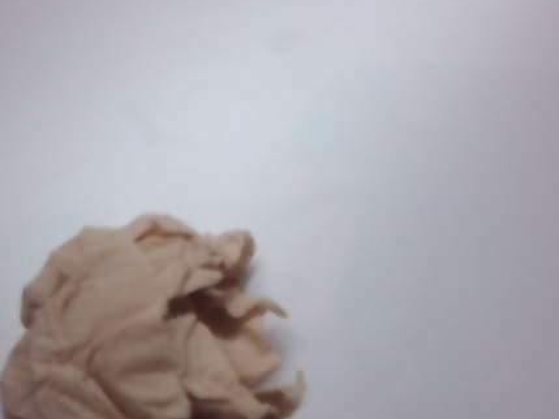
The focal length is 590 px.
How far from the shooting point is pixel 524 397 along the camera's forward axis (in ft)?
0.46

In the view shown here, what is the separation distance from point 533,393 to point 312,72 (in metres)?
0.10

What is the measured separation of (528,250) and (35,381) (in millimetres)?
128

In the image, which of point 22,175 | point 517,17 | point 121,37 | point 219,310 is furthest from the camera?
point 517,17

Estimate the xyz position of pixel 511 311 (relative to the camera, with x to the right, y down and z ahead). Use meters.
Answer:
(0.058, 0.026, 0.152)

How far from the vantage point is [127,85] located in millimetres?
164

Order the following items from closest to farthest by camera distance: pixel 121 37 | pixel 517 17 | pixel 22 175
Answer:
pixel 22 175, pixel 121 37, pixel 517 17

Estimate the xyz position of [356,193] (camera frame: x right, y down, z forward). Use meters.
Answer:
(0.021, -0.004, 0.161)

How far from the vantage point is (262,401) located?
0.341ft

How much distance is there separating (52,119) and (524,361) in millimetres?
133

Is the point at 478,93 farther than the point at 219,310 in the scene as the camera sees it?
Yes

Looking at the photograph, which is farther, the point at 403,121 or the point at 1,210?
the point at 403,121

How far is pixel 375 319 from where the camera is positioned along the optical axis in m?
0.14

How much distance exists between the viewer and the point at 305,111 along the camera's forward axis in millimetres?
171

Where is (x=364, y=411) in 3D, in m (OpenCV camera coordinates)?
(0.019, 0.045, 0.132)

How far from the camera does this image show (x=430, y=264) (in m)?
0.15

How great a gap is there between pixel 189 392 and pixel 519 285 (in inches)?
3.84

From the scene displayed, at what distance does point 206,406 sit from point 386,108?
0.11 m

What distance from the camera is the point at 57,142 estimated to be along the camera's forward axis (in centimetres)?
15.0

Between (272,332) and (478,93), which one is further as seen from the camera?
(478,93)

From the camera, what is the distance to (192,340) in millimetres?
105

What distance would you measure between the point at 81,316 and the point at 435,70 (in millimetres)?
138

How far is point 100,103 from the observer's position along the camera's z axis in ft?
0.52
